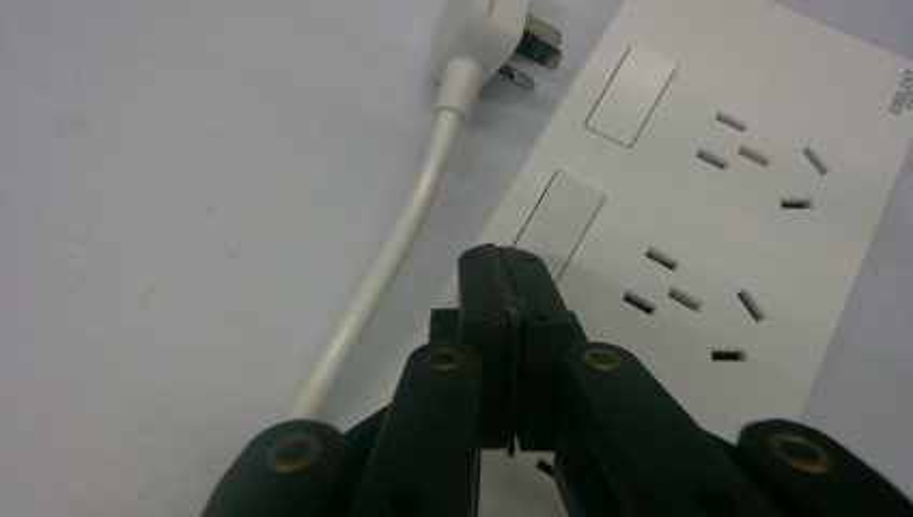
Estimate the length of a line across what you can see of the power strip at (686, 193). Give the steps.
Physical size ~ 8.3 cm
Edges: (546, 133), (858, 267)
Apparent size = sqrt((858 - 546)**2 + (267 - 133)**2) = 340 px
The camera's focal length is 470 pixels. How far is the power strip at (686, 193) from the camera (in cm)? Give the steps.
Depth = focal length * physical size / apparent size = 470 * 8.3 / 340 = 11.5 cm
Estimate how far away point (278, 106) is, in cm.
15.7
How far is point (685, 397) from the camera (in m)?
0.107
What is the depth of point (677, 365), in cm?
10.9
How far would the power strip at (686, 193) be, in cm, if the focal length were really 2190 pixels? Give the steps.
Depth = focal length * physical size / apparent size = 2190 * 8.3 / 340 = 53.5 cm
